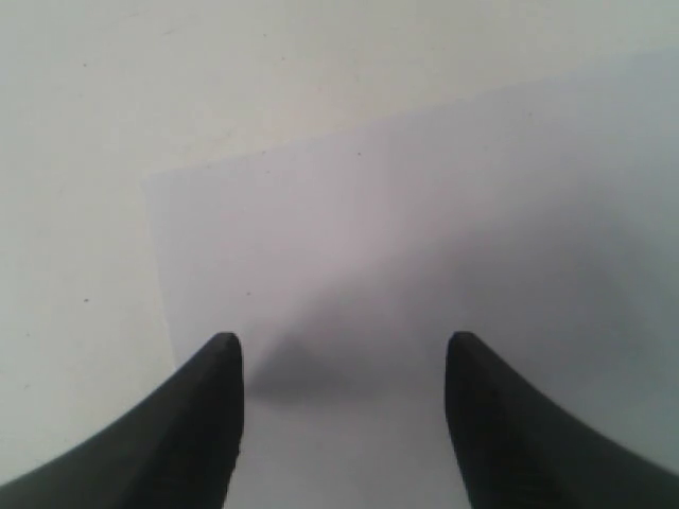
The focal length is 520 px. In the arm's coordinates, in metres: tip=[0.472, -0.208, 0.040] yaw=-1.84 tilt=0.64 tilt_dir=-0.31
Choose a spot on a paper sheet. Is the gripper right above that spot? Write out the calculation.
Paper sheet: pixel (447, 213)
Spot straight below the gripper: (342, 371)
Offset right in the picture ~ 0.028 m
Offset up in the picture ~ 0.042 m
Picture right, in the arm's axes = (cos(yaw), sin(yaw)) = (cos(-1.84), sin(-1.84)) = (-0.266, -0.964)
Picture up, in the arm's axes = (-sin(yaw), cos(yaw)) = (0.964, -0.266)
Move = offset right * picture right + offset up * picture up = 0.028 * (-0.266, -0.964) + 0.042 * (0.964, -0.266) = (0.033, -0.038) m
New position = tip + move = (0.472, -0.208) + (0.033, -0.038) = (0.505, -0.246) m
Length of the move = sqrt(0.033**2 + (-0.038)**2) = 0.050 m
Lined up (within 0.02 m)? 0.050 >= 0.02, so no
